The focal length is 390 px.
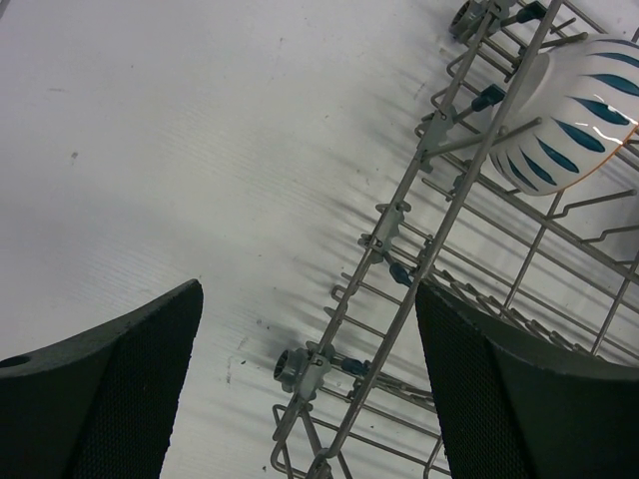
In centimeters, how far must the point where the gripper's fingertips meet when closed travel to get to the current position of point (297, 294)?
18.5

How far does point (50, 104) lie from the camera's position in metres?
0.285

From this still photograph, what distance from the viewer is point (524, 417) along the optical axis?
0.198 ft

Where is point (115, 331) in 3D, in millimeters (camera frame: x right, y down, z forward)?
(-51, 22, 93)

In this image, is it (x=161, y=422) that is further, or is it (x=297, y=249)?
(x=297, y=249)

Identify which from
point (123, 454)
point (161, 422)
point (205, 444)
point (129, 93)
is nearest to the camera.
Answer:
point (123, 454)

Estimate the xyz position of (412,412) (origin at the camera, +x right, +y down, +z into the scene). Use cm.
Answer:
(8.0, 15.6, 35.6)

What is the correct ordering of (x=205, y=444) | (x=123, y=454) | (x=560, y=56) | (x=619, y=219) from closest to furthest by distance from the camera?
(x=123, y=454), (x=560, y=56), (x=205, y=444), (x=619, y=219)

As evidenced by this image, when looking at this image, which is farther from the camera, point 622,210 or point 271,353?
point 622,210

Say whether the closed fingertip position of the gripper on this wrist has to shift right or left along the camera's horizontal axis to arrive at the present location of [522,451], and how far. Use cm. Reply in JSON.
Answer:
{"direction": "right", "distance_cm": 4.0}

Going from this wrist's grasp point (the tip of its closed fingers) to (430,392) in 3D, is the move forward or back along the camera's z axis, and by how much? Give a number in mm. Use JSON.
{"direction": "back", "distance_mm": 42}

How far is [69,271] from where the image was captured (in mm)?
297

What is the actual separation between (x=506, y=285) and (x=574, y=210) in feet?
0.336

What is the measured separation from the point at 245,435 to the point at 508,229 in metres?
0.302

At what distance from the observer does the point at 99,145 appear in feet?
0.962

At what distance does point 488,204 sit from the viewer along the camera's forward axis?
0.355m

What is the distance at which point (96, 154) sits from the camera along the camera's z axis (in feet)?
0.963

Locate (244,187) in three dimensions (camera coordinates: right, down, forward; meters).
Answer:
(-0.066, -0.045, 0.316)

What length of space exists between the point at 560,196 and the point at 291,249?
0.848ft

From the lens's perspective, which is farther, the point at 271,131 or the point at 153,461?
the point at 271,131

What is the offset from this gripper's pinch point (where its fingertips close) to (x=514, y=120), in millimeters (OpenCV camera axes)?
(128, -102, 97)

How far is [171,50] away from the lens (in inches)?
11.68

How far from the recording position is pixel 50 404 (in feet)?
0.208

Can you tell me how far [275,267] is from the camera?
0.326 meters

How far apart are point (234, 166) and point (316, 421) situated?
21.7 cm

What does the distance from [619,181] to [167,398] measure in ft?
1.466

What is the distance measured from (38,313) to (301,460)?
0.249 metres
